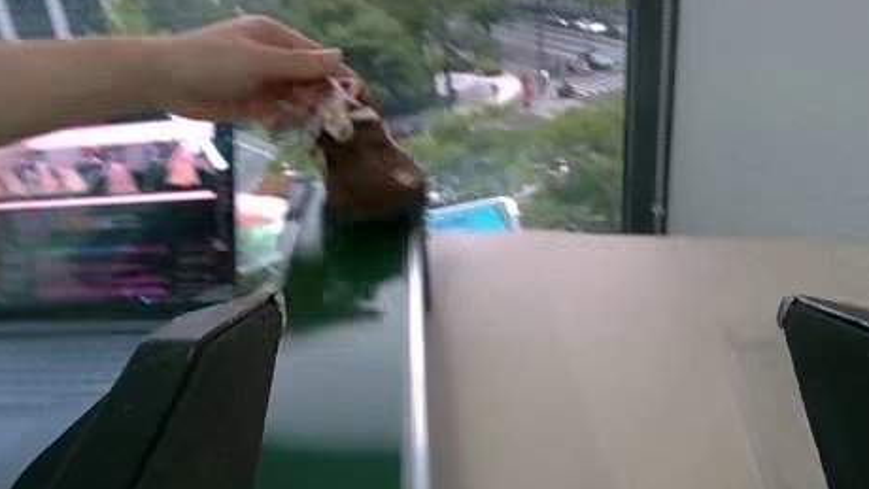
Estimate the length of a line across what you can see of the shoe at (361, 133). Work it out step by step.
Actual size ~ 10.8 cm
Edge pixels: (348, 78), (383, 219)
Size in pixels = sqrt((383 - 348)**2 + (219 - 78)**2) = 145 px
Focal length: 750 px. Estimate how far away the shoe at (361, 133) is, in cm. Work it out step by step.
Distance from the camera = focal length * actual size / size in pixels = 750 * 10.8 / 145 = 55.9 cm
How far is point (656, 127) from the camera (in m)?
0.937
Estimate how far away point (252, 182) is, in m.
0.671
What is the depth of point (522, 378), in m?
0.459
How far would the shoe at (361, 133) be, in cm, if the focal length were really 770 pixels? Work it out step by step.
Distance from the camera = focal length * actual size / size in pixels = 770 * 10.8 / 145 = 57.4 cm
